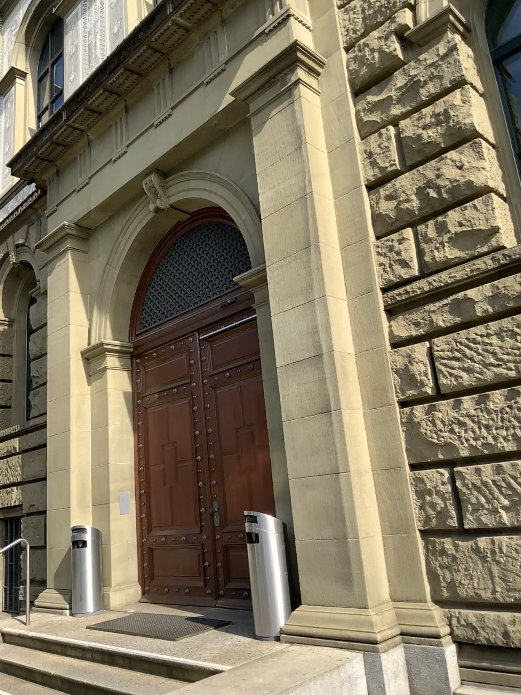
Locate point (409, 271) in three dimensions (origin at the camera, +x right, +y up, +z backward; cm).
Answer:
(129, 59, -497)

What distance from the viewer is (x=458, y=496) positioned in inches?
170

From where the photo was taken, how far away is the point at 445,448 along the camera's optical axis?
4.43 metres

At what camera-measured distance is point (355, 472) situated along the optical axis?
15.3 ft

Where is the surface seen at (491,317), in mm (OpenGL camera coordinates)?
(1742, 168, -4348)

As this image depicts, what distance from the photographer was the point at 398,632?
4344 mm

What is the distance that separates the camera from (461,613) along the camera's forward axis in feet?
13.7

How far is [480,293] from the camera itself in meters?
4.46

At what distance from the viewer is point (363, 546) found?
14.7 ft

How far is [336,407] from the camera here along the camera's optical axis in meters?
4.89

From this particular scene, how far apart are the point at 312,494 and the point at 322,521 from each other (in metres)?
0.24

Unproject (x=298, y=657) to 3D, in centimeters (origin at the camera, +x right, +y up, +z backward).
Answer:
(28, -224, -409)

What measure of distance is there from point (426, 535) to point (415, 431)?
792 mm

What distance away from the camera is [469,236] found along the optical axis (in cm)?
461
